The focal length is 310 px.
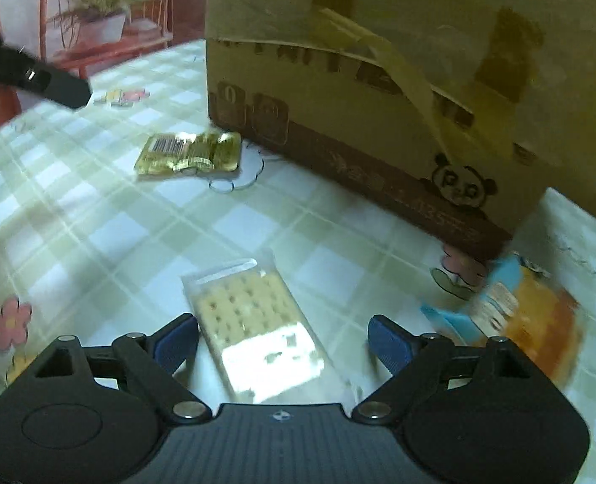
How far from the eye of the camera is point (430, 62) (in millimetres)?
142

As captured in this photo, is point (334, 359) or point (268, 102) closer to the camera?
point (334, 359)

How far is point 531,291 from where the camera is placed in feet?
0.451

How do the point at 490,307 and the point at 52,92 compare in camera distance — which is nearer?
the point at 52,92

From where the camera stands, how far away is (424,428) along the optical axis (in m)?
0.049

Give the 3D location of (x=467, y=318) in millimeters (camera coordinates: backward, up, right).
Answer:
(-127, -35, 78)

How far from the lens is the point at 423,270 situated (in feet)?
0.634

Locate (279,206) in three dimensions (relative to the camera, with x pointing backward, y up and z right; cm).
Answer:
(-21.7, 2.4, -1.2)

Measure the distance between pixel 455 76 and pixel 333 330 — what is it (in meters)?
0.153

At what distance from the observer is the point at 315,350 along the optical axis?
0.478 ft

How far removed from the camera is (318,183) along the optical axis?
237 millimetres

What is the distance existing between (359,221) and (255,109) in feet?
0.399

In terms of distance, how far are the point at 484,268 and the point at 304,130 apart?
166mm

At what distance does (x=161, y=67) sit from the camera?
398mm

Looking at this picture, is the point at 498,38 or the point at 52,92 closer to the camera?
the point at 52,92

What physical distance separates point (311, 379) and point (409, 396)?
0.081 metres

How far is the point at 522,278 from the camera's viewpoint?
14.4 cm

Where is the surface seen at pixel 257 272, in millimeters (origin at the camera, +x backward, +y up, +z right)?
(-176, -17, -23)

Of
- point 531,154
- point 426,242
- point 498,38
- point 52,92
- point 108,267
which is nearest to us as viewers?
point 52,92

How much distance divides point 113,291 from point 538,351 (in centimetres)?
22.8

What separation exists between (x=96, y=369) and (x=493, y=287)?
6.73 inches

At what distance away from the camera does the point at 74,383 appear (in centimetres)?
5.3

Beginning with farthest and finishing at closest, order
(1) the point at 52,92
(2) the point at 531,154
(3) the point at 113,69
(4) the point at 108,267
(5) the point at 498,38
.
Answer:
(3) the point at 113,69, (4) the point at 108,267, (2) the point at 531,154, (5) the point at 498,38, (1) the point at 52,92
